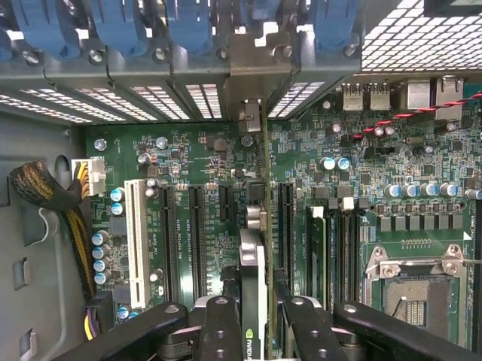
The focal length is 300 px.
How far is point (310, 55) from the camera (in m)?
0.096
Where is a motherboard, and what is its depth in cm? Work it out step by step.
Position in the image: (373, 214)
Opposite edges: (91, 209), (475, 225)
Apparent size = √((475 - 91)² + (225 - 209)²) = 384 px
Real size ≈ 27.4 cm
Distance = focal length · real size / apparent size = 300 · 27.4 / 384 = 21.4 cm
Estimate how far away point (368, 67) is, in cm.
15.9
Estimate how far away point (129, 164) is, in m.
0.203
